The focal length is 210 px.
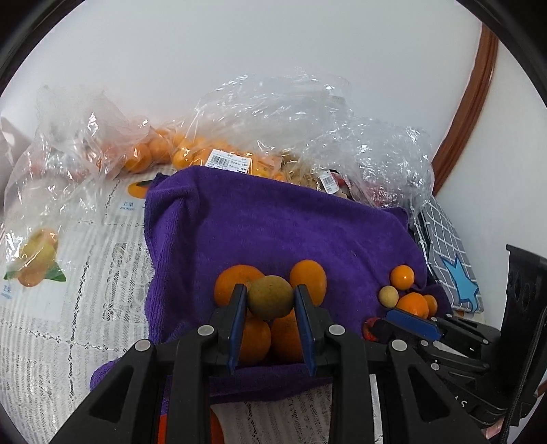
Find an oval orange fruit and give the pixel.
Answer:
[308,281]

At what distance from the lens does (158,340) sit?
3.47 inches

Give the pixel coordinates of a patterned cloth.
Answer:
[85,273]

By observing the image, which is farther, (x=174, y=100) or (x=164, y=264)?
(x=174, y=100)

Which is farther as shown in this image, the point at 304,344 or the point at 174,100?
the point at 174,100

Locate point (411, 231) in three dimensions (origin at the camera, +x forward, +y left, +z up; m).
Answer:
(0.360, -0.289, 0.011)

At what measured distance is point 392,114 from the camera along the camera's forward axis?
1.249 feet

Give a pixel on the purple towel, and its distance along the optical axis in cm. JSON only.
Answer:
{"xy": [274, 225], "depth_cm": 23.9}

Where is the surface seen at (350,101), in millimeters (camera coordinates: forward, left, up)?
(347, -166, 278)

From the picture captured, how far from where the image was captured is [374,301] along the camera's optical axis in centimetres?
20.6

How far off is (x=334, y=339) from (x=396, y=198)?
36.0cm

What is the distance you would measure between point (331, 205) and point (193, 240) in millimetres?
187

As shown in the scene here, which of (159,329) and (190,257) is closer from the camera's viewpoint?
(159,329)

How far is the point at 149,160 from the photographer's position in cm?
23.6

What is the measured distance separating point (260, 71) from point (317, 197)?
0.239 metres

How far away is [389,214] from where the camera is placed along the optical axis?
12.28 inches

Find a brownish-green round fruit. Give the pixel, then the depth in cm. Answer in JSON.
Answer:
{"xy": [270, 298], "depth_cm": 11.1}

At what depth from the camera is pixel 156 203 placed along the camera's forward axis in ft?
0.496

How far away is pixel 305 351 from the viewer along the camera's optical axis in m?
0.078

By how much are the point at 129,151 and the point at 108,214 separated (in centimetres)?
8.5

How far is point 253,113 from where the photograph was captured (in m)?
0.284
